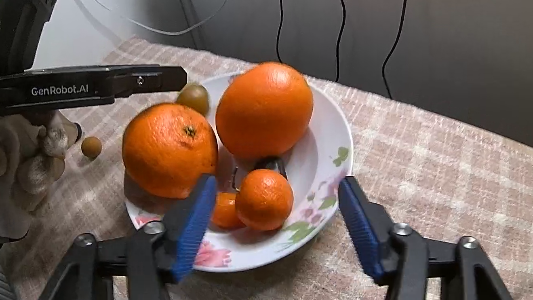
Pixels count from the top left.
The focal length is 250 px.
Q1. Teleop here, how wide is the small orange fruit @ 265,197 so I can set the jaws? No need to be exact.
A1. approximately 31 millimetres

Q2. Find the real distance, not the image one, between the floral plate @ 319,161 and the small orange fruit @ 265,197. No need to be exact.
A2. approximately 58 millimetres

